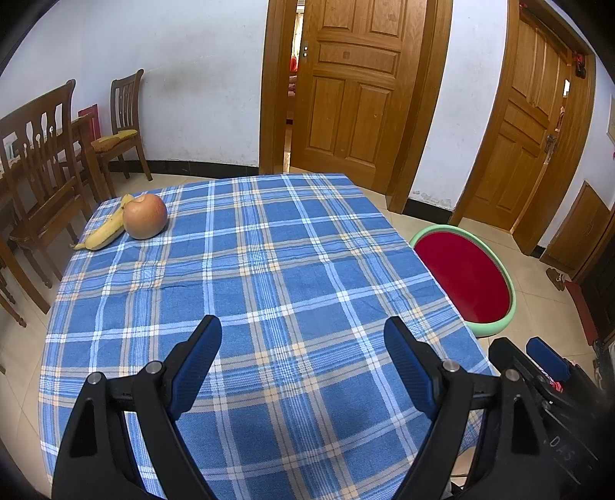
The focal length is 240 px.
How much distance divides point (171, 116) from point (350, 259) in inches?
66.69

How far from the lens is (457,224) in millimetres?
1398

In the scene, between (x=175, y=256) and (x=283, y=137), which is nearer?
(x=175, y=256)

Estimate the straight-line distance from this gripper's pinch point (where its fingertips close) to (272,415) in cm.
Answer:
11.4

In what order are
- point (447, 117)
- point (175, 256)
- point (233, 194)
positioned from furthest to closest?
1. point (447, 117)
2. point (233, 194)
3. point (175, 256)

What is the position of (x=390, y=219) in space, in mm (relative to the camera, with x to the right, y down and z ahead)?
(534, -220, 1402)

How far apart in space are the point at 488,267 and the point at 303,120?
1.550 metres

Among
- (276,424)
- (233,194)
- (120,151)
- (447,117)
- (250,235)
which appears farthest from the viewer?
(120,151)

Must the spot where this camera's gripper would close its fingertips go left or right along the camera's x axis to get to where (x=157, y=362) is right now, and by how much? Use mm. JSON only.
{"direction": "left", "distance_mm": 55}

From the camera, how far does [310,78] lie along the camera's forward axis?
4.200ft

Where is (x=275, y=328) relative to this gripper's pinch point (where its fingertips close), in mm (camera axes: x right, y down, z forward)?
(-30, 40, 102)

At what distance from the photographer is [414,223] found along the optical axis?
4.610ft

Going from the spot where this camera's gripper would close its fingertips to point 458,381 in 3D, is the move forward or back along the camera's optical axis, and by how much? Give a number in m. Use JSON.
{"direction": "back", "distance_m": 0.071}

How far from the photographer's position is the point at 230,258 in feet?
0.960

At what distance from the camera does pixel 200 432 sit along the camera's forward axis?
145 mm

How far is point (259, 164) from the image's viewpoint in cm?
145.3

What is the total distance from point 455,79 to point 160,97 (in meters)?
1.861

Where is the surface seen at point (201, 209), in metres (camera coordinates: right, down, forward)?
(-0.175, -0.076, 0.368)

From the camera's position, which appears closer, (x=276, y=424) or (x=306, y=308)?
(x=276, y=424)

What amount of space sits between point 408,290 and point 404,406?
151 millimetres

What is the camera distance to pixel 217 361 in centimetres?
19.8

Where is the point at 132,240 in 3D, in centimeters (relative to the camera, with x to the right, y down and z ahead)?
(-26.3, -2.1, 29.2)

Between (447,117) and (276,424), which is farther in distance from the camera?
(447,117)

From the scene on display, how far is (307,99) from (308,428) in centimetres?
173.9

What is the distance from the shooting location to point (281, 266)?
29.5 cm

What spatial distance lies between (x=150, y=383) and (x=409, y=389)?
3.80 inches

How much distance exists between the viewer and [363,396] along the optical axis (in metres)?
0.186
